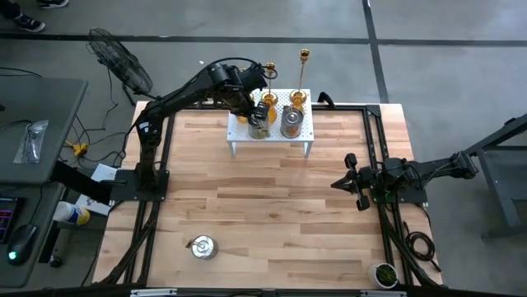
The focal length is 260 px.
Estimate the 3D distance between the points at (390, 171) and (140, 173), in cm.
80.4
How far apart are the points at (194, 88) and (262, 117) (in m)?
0.223
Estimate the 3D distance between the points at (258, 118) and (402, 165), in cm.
45.7
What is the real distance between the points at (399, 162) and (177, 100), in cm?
66.3
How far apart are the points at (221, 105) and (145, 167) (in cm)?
32.2
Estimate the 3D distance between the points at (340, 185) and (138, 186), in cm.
70.8
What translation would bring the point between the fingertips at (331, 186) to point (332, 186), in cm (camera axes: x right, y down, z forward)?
0.1, -0.1, -0.6
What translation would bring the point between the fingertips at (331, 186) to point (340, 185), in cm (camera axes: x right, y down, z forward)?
2.7, -0.4, -1.2
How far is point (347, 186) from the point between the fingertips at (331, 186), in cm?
5.0
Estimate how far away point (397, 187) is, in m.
0.907
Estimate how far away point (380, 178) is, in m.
0.851
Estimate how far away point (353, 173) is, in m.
0.869
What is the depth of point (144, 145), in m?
0.728
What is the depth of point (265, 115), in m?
0.797
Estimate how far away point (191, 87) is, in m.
0.663
